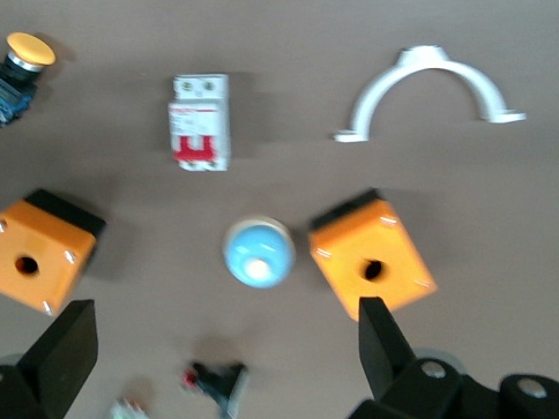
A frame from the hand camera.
Left or right: where is the circuit breaker @ column 199, row 110 relative to the jaws?
Left.
Need the vertical delta between the gripper's pointing axis and the bracket @ column 419, row 58 in end-effector coordinates.
Up 4.2 inches.
Quick one: lateral offset from the jaws to the bracket @ column 419, row 58?
Right 5.8 inches.
How far must I push the gripper forward so the fingertips line up with the bracket @ column 419, row 58?
8.4 inches.
Measured only along the gripper's pointing direction, how far away from the fingertips is the circuit breaker @ column 199, row 110?
7.2 inches.
How much higher or lower than the tool line is the circuit breaker @ column 199, row 110, as seen by the wrist camera?
Up 2.5 inches.
